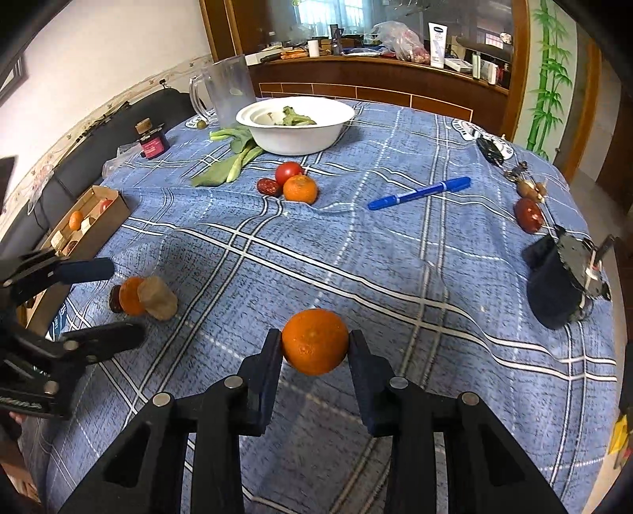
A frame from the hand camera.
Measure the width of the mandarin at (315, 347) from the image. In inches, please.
1.2in
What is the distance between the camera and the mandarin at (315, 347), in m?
0.104m
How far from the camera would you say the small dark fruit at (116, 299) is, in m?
0.169m
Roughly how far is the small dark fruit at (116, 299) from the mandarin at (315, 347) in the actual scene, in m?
0.194m
